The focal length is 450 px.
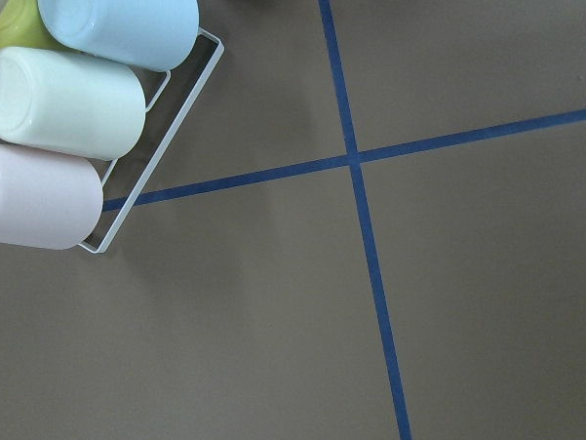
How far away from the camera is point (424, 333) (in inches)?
15.77

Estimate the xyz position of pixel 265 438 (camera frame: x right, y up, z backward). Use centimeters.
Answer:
(-2.5, -19.7, -40.9)

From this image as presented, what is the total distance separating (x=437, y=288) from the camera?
401mm

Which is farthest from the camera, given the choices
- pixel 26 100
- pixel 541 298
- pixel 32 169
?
pixel 541 298

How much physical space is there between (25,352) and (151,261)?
0.151 m

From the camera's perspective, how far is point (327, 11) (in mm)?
418

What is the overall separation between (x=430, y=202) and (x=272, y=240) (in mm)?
145

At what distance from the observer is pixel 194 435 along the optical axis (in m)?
0.414

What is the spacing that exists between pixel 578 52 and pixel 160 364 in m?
0.468

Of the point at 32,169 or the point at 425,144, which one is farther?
the point at 425,144

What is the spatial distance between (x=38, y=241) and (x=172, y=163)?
14.7cm

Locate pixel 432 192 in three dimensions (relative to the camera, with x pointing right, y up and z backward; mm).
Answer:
(124, 24, -404)

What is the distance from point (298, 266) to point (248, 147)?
0.391ft

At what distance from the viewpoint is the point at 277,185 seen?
0.416 m

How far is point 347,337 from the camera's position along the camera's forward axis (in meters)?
0.406

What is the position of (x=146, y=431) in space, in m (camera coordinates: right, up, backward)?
(-0.136, -0.196, -0.418)

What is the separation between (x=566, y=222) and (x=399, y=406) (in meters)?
0.216

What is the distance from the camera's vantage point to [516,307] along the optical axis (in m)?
0.395

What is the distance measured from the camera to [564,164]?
1.299 feet

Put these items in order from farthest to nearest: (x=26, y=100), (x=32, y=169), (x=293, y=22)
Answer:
(x=293, y=22)
(x=32, y=169)
(x=26, y=100)

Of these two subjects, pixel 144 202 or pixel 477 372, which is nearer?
pixel 477 372

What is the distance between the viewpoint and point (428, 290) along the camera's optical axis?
1.318ft

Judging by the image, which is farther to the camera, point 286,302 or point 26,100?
point 286,302
